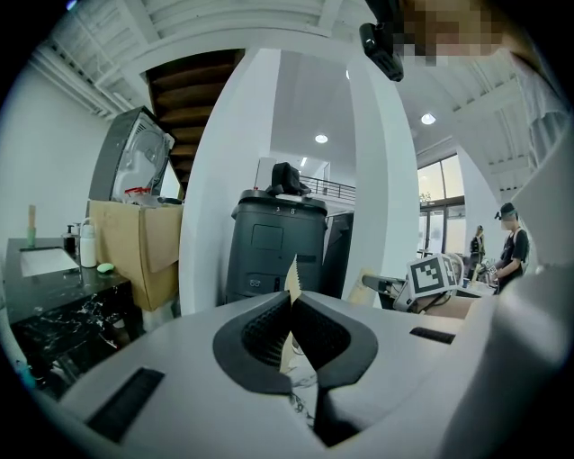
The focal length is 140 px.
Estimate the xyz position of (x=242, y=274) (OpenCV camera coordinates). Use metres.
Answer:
(-0.237, 0.238, 0.688)

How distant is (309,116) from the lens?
417.2 centimetres

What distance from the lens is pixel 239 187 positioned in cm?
120.2

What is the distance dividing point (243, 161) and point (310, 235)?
0.950 meters

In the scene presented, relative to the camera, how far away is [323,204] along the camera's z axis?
0.724 meters

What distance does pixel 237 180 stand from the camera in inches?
43.68

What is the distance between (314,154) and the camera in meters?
6.159

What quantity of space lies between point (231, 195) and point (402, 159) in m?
1.103

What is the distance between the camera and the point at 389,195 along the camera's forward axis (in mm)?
432

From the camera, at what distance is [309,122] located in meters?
4.451

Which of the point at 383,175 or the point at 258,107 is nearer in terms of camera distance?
the point at 383,175

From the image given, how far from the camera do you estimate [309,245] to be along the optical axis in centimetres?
74.2

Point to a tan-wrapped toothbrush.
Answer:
(291, 272)

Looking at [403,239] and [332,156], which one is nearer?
[403,239]

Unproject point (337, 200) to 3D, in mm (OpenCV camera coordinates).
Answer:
(2537, -1459, 6444)

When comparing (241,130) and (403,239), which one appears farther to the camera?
(241,130)

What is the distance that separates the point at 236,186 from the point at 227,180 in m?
0.232

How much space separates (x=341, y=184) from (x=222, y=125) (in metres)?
7.350
